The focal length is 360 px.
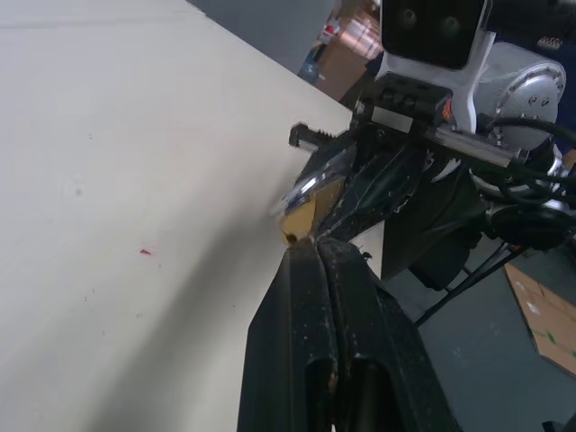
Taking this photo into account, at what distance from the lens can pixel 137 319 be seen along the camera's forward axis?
0.574 feet

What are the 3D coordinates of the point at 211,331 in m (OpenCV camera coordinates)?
(-0.041, 0.061, 0.190)

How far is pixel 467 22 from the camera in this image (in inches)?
4.95

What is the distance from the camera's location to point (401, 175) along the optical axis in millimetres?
146

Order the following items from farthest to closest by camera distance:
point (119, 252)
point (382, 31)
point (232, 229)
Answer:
1. point (232, 229)
2. point (119, 252)
3. point (382, 31)

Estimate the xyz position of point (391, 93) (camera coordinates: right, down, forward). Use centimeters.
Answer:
(4.5, -5.4, 15.2)

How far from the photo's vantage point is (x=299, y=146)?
0.19m

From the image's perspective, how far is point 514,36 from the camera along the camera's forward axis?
12.4 cm

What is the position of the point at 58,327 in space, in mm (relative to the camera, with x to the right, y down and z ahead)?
(-102, 49, 156)

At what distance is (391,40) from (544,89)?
13.4 cm

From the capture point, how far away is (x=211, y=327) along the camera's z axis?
0.19 metres

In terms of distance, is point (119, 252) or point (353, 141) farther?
point (119, 252)

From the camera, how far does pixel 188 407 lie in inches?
6.28

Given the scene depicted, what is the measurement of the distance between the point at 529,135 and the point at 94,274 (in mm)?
287

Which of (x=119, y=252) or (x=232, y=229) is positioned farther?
(x=232, y=229)

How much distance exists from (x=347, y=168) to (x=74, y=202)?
0.528 ft

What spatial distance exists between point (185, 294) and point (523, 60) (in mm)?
235

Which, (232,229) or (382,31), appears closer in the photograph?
(382,31)

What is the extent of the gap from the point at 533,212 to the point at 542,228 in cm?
1.7

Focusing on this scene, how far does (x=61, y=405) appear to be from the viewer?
0.14 metres

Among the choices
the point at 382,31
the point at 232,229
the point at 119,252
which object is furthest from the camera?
the point at 232,229

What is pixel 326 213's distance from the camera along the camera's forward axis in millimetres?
123

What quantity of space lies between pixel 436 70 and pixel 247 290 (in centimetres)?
15.6
